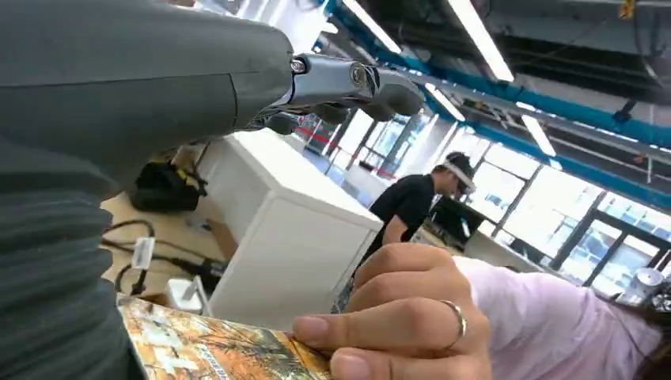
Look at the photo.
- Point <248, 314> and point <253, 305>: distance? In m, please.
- about 0.013 m
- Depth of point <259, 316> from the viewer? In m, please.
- about 0.438 m
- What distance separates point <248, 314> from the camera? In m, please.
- about 0.429 m
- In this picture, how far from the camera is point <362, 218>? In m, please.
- about 0.469 m
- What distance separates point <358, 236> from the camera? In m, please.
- about 0.482 m
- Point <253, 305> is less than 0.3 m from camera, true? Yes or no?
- no
